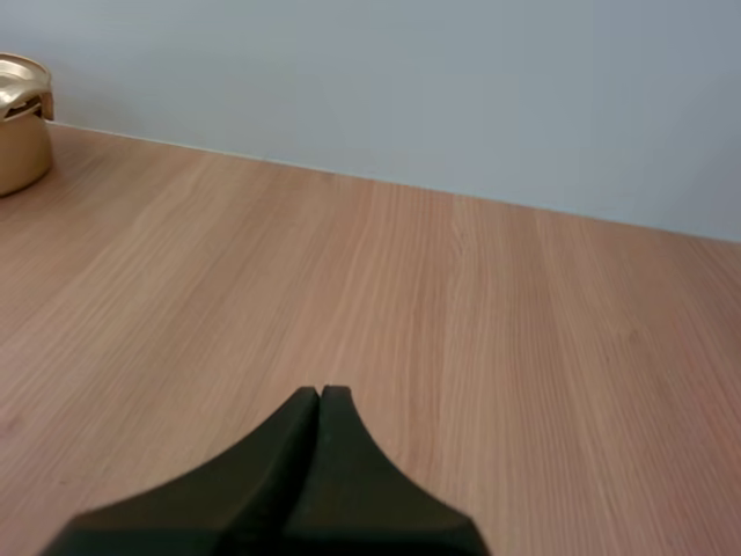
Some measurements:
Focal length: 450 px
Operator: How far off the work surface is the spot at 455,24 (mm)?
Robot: 152
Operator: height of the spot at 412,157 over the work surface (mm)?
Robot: 31
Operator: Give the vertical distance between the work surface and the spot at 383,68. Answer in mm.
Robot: 110
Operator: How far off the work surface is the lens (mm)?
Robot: 230
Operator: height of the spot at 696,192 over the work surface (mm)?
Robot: 46
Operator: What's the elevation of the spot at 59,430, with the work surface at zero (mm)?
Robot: 0
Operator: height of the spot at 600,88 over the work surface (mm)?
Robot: 122
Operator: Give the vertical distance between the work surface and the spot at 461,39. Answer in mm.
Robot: 143
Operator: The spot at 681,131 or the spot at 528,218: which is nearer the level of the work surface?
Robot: spot at 528,218
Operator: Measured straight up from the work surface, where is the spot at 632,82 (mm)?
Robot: 131
